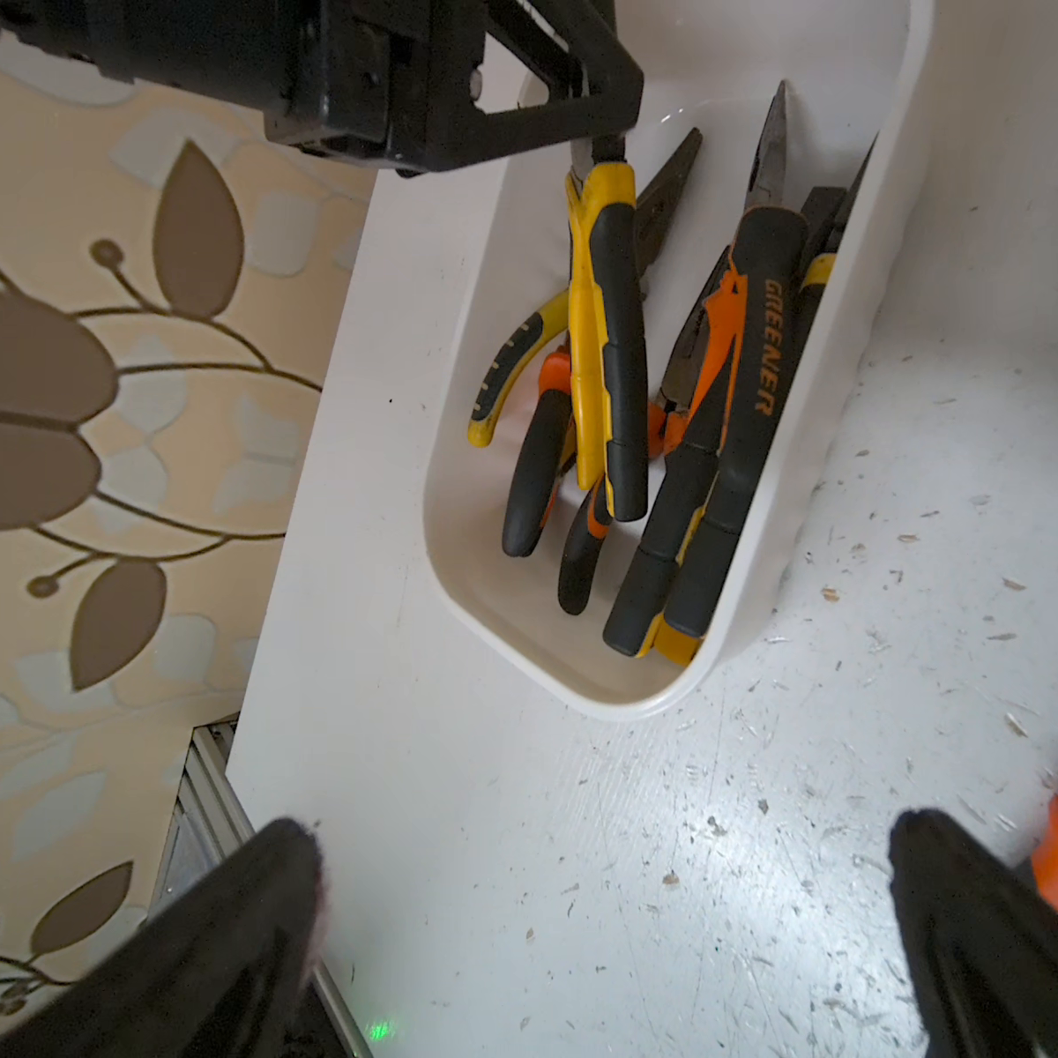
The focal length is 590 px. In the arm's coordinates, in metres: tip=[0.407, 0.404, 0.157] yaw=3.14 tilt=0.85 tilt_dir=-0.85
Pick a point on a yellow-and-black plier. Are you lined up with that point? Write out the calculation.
Yellow-and-black plier: at (606, 321)
Spot straight below the gripper: (845, 722)
Offset right in the image ≈ -0.047 m
Offset up in the image ≈ 0.123 m
Image right, in the arm's axes = (cos(yaw), sin(yaw)) = (cos(3.14), sin(3.14)) = (-1.000, 0.002)
Image up, in the arm's axes = (-sin(yaw), cos(yaw)) = (-0.002, -1.000)
Move = offset right · image right + offset up · image up = -0.047 · (-1.000, 0.002) + 0.123 · (-0.002, -1.000) = (0.047, -0.123) m
Target = tip + move = (0.407, 0.404) + (0.047, -0.123) = (0.454, 0.281) m
Distance to move = √(0.047² + (-0.123)²) = 0.132 m
Lined up (within 0.02 m)? 0.132 ≥ 0.02, so no
